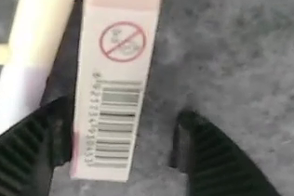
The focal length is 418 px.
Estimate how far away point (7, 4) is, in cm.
10.7
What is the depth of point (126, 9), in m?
0.085
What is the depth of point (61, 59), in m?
0.114
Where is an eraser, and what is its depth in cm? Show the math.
Pixel: (115, 64)
Endpoints: (79, 63), (149, 69)
Span in pixels = √((149 − 79)² + (69 − 63)²) = 70 px
Actual span ≈ 1.6 cm
Distance from the camera = focal length × actual span / span in pixels = 418 × 1.6 / 70 = 9.6 cm
